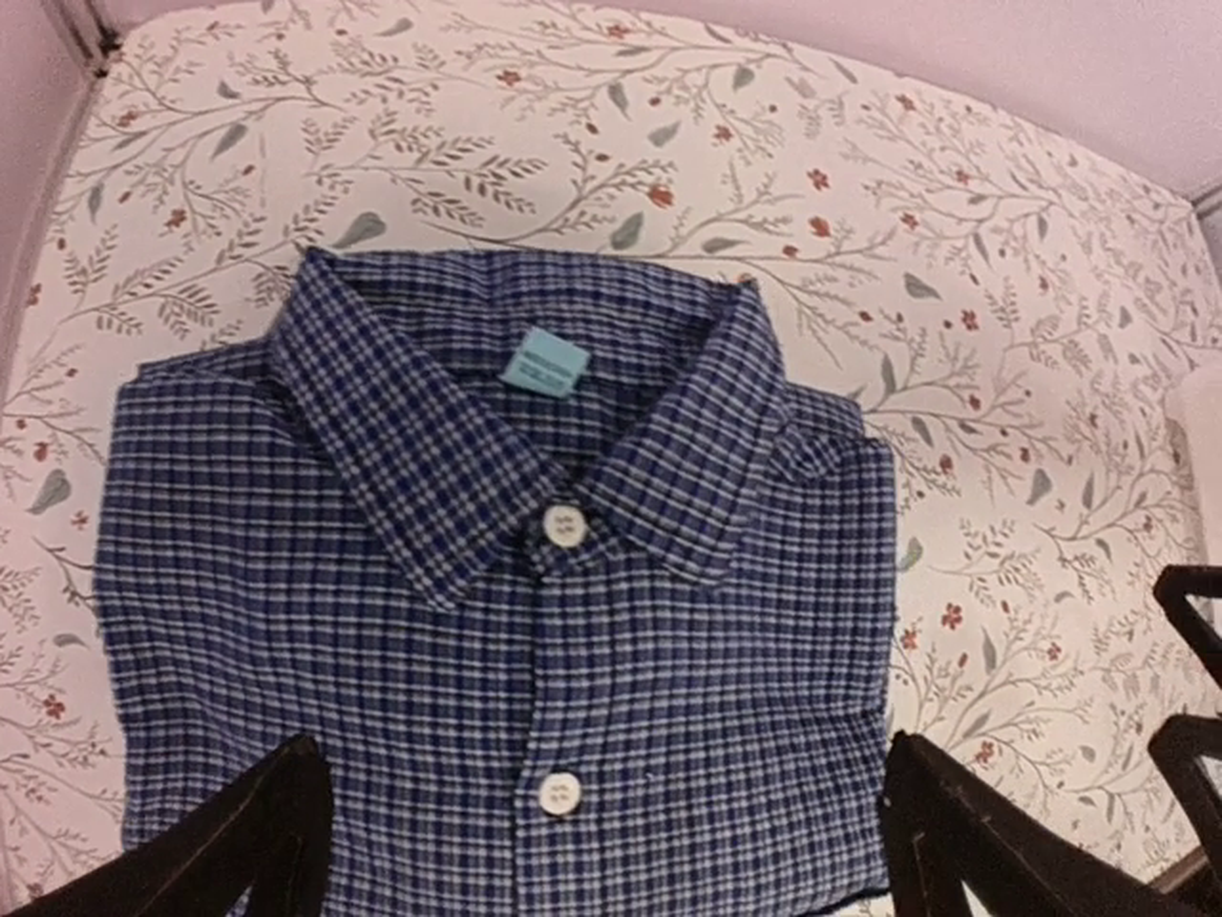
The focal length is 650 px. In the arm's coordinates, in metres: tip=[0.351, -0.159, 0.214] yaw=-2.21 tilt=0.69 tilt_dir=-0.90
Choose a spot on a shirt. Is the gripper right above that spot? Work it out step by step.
Shirt: at (625, 721)
Going straight down, the gripper lands at: (547, 701)
Error right in the image ≈ 0.024 m
Error up in the image ≈ -0.007 m
Image right, in the arm's axes = (cos(yaw), sin(yaw)) = (cos(-2.21), sin(-2.21)) = (-0.597, -0.803)
Image up, in the arm's axes = (-sin(yaw), cos(yaw)) = (0.803, -0.597)
Move = error right * image right + error up * image up = 0.024 * (-0.597, -0.803) + (-0.007) * (0.803, -0.597) = (-0.020, -0.015) m
Goal = tip + move = (0.351, -0.159) + (-0.020, -0.015) = (0.331, -0.174) m
Distance to move = sqrt((-0.020)^2 + (-0.015)^2) = 0.025 m
Lined up (within 0.02 m)? 0.025 >= 0.02, so no
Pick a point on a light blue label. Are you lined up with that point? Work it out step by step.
Light blue label: at (548, 363)
Going straight down, the gripper lands at: (547, 701)
Error right in the image ≈ 0.000 m
Error up in the image ≈ 0.097 m
Image right, in the arm's axes = (cos(yaw), sin(yaw)) = (cos(-2.21), sin(-2.21)) = (-0.597, -0.803)
Image up, in the arm's axes = (-sin(yaw), cos(yaw)) = (0.803, -0.597)
Move = error right * image right + error up * image up = 0.000 * (-0.597, -0.803) + 0.097 * (0.803, -0.597) = (0.078, -0.058) m
Goal = tip + move = (0.351, -0.159) + (0.078, -0.058) = (0.429, -0.217) m
Distance to move = sqrt(0.078^2 + (-0.058)^2) = 0.097 m
Lined up (within 0.02 m)? 0.097 >= 0.02, so no
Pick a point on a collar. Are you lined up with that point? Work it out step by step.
Collar: at (447, 482)
Going straight down, the gripper lands at: (547, 701)
Error right in the image ≈ -0.028 m
Error up in the image ≈ 0.059 m
Image right, in the arm's axes = (cos(yaw), sin(yaw)) = (cos(-2.21), sin(-2.21)) = (-0.597, -0.803)
Image up, in the arm's axes = (-sin(yaw), cos(yaw)) = (0.803, -0.597)
Move = error right * image right + error up * image up = -0.028 * (-0.597, -0.803) + 0.059 * (0.803, -0.597) = (0.064, -0.013) m
Goal = tip + move = (0.351, -0.159) + (0.064, -0.013) = (0.415, -0.172) m
Distance to move = sqrt(0.064^2 + (-0.013)^2) = 0.065 m
Lined up (within 0.02 m)? 0.065 >= 0.02, so no
